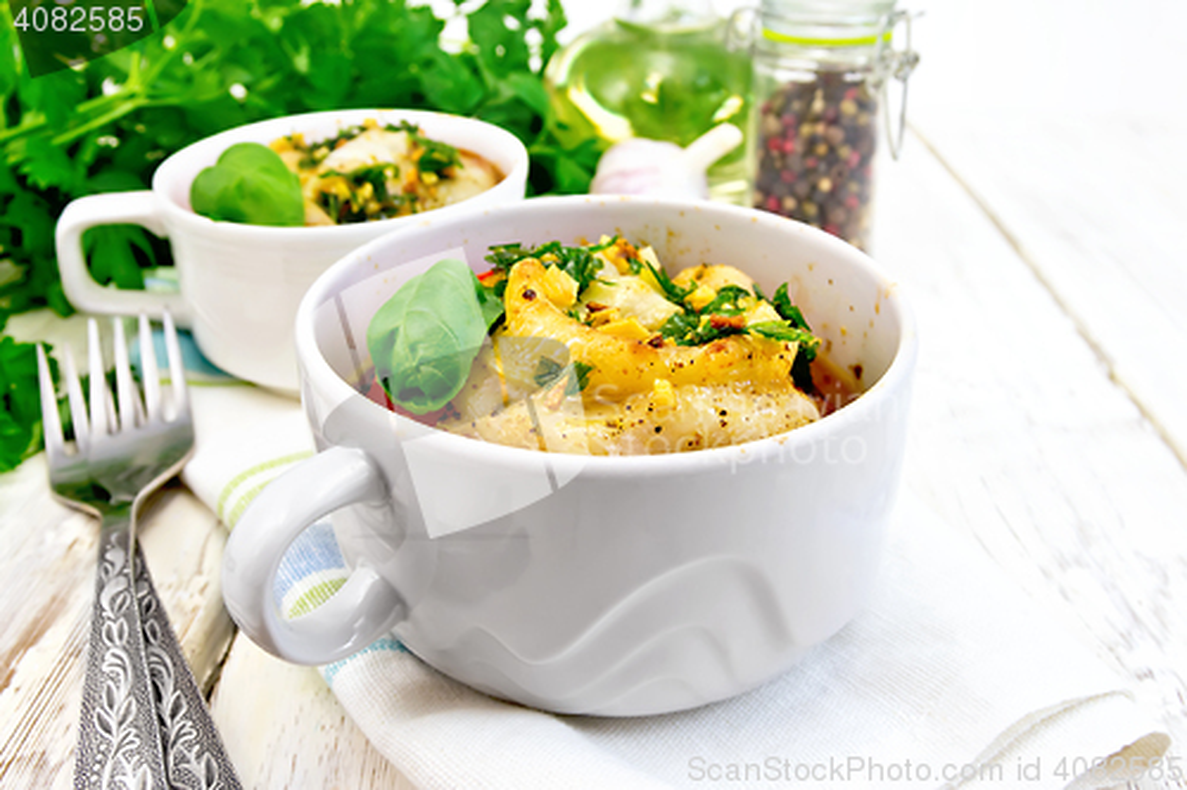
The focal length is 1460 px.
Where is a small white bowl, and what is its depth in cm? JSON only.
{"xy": [580, 520], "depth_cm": 27.1}
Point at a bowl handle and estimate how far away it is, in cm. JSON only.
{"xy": [278, 534], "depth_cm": 27.4}
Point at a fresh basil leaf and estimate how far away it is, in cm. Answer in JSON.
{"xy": [428, 338], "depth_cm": 30.6}
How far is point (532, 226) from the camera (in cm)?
37.3
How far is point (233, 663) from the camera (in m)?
0.345
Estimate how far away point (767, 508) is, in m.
0.275
